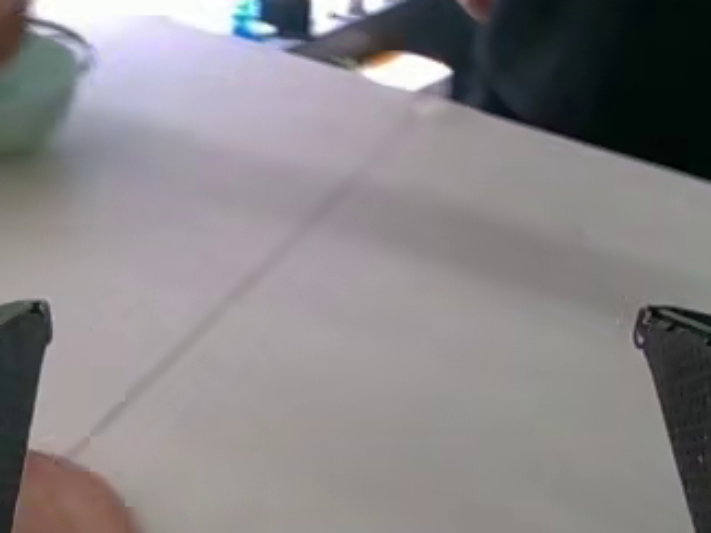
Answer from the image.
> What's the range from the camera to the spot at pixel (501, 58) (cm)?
Roughly 90 cm.
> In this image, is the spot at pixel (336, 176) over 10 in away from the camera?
Yes.
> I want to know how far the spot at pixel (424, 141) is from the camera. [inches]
Somewhere near 28 in.
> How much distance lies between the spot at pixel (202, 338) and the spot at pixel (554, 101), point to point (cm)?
approx 53 cm
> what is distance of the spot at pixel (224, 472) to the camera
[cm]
About 39 cm from the camera.
